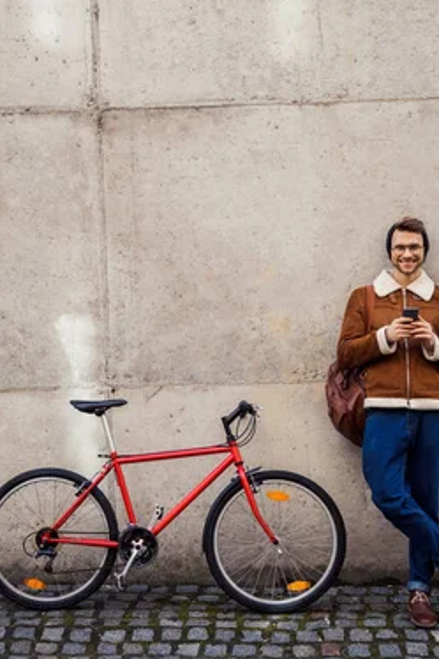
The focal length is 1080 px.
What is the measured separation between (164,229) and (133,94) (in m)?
0.82

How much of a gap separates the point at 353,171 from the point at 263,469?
6.10 ft

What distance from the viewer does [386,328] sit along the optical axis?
5.77 m

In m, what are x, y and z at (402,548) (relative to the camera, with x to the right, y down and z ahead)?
(1.11, 1.33, 6.47)

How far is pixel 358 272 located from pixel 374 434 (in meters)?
1.06

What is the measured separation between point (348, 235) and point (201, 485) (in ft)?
5.60

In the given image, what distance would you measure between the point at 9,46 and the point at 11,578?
3159 mm

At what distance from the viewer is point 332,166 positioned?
636 centimetres

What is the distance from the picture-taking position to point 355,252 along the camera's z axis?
6396mm

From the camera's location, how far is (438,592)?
6.31m

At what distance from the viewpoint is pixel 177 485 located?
651cm

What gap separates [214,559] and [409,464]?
1.22m

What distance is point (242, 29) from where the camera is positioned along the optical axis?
251 inches

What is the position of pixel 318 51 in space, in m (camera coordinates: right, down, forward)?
(0.58, -1.63, 6.35)

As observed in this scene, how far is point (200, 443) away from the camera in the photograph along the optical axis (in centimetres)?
649

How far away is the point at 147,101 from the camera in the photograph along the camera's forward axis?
6.44m

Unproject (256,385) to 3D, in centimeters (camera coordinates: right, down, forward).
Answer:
(22, 33, 647)

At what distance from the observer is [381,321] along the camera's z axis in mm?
5965
